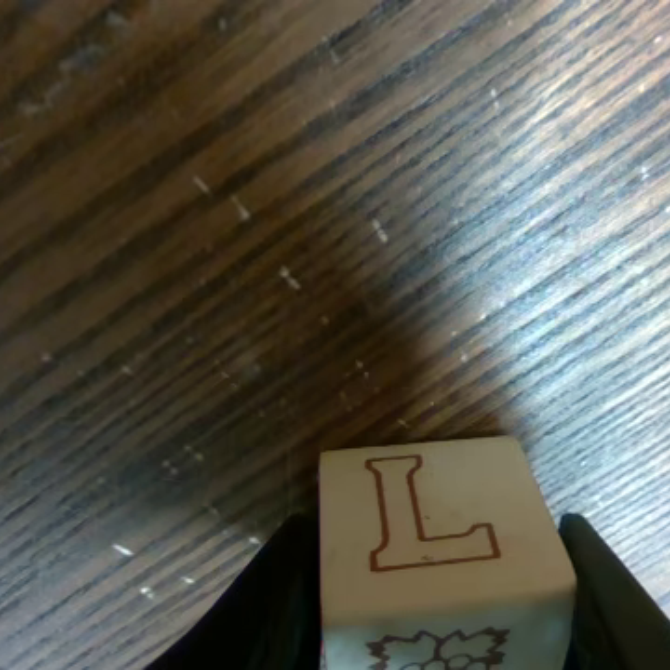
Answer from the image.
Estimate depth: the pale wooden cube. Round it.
about 8 cm
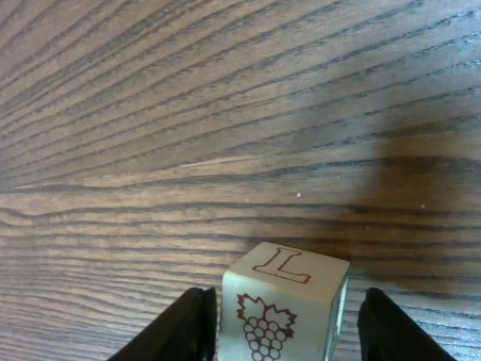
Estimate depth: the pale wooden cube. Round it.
about 9 cm
